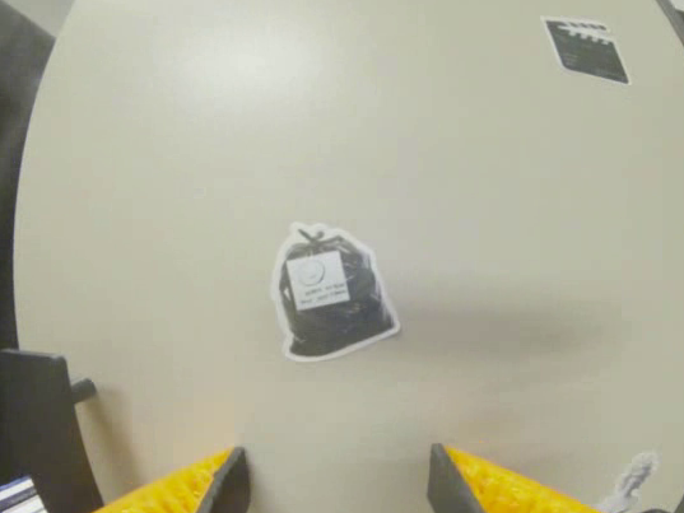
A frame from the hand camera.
dist the pale shoe cabinet door near <413, 141> to the bag-shaped sticker near <331, 292>?
Just about 7.0 cm.
From the viewpoint of this shot, is the spot at pixel <601, 149> under 20 cm away?
yes
Please determine how far apart the spot at pixel <620, 339> and the spot at pixel <548, 377> are.
Just about 3.7 cm.
Between the pale shoe cabinet door near <413, 141> and the spot at pixel <190, 485>, which is at greater depth?
I think the pale shoe cabinet door near <413, 141>.
Find the distance between the spot at pixel <372, 437> and the camera.
I'd say 13.6 cm.
What's the depth to the bag-shaped sticker near <331, 292>?
Estimated at 14.3 cm.
So how far away from us is the spot at pixel <465, 474> in this picture?
11.2 cm, roughly.
